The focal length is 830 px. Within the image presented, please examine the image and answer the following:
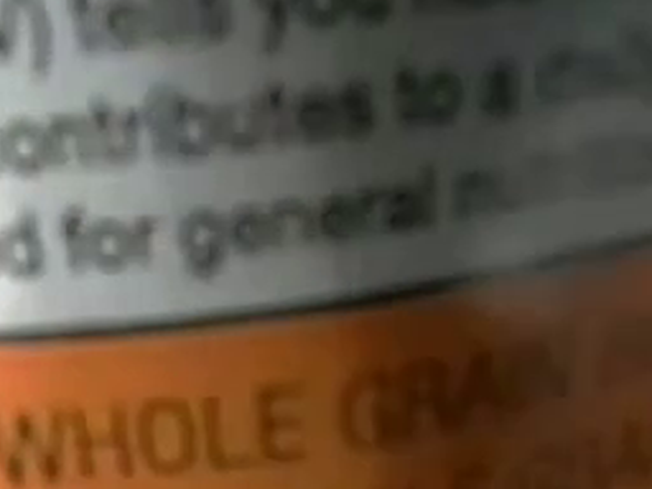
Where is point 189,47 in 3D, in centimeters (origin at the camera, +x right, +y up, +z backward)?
(-0.5, 0.8, -3.2)

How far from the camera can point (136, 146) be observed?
32 mm

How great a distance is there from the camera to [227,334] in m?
0.03

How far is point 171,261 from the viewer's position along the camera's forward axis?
3.2cm

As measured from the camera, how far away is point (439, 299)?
0.04 meters

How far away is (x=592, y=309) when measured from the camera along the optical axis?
0.04 metres

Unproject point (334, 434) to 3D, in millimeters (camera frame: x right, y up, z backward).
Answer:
(0, -8, -35)

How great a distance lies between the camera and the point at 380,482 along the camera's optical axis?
35 mm

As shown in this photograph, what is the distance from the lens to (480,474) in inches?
1.40

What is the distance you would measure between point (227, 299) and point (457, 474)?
0.48 inches

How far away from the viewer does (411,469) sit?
0.04 metres

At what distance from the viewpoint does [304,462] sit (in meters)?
0.03

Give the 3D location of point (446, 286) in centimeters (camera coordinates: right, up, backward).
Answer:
(0.5, -0.2, -3.5)
